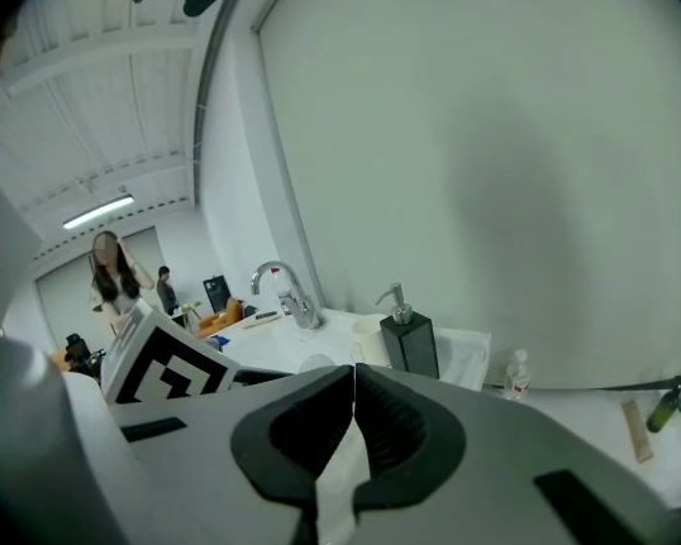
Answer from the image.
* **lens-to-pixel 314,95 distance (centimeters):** 61
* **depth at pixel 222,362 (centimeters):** 12
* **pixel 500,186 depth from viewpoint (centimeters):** 33
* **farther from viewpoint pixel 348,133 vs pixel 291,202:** pixel 291,202
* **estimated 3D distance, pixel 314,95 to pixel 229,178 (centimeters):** 90
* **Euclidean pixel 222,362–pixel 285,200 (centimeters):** 93
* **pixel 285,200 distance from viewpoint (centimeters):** 92
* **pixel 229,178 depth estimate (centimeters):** 120
